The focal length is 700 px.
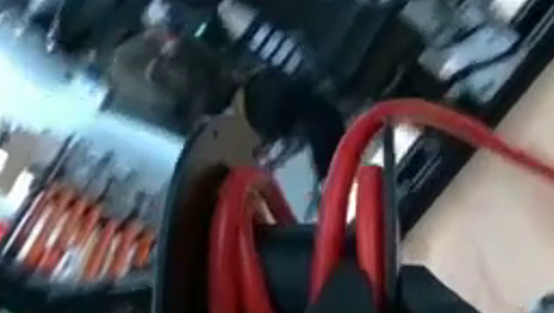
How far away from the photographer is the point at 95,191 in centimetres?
446.0

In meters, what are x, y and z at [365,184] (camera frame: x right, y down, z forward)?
(0.014, 0.004, 0.110)

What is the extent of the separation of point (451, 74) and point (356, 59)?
9.6 cm

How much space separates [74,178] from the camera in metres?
4.456

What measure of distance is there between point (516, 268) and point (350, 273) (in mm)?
389

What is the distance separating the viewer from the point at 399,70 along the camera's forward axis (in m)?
0.565

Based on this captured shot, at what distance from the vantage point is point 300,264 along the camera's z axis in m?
0.121

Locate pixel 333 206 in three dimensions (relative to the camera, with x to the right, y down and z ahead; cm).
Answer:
(0.9, 0.8, 11.1)

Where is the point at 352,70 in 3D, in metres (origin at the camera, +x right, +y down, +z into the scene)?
(0.062, -0.069, 0.561)

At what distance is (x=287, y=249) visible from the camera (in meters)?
0.123

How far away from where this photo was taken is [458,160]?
1.940ft

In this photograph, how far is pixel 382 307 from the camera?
0.089 metres

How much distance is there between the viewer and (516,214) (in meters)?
0.485

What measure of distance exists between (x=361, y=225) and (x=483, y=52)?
0.524 m

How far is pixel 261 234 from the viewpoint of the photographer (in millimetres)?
128
